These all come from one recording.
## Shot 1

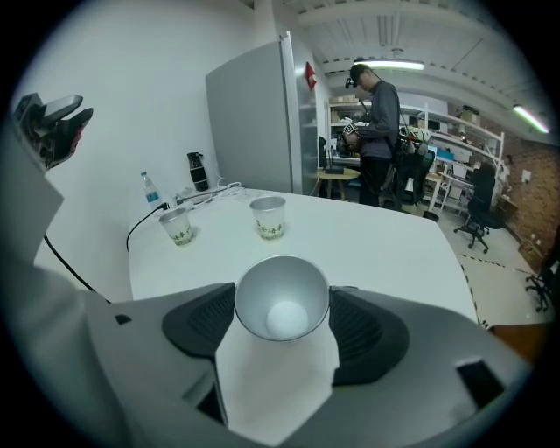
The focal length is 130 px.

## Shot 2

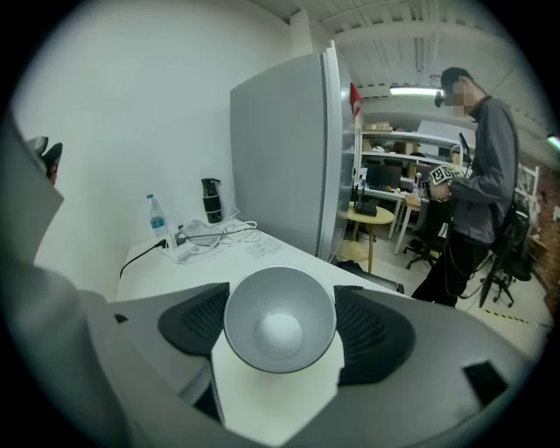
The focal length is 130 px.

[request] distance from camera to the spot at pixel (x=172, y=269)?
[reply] 35.6 cm.
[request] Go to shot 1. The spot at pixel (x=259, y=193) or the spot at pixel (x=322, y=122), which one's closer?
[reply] The spot at pixel (x=259, y=193).
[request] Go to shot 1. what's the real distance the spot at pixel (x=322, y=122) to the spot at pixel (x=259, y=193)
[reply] 277.8 cm.
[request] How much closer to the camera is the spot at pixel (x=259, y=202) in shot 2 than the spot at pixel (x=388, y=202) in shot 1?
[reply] 146.6 cm.
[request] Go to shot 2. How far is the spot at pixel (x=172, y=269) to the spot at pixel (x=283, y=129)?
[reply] 64.1 cm.
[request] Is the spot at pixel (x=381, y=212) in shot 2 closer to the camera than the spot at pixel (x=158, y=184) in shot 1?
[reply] Nope.
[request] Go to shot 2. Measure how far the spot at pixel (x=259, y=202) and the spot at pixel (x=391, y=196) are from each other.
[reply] 228.9 cm.
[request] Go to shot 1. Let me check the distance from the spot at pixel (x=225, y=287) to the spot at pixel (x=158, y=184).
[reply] 87.3 cm.
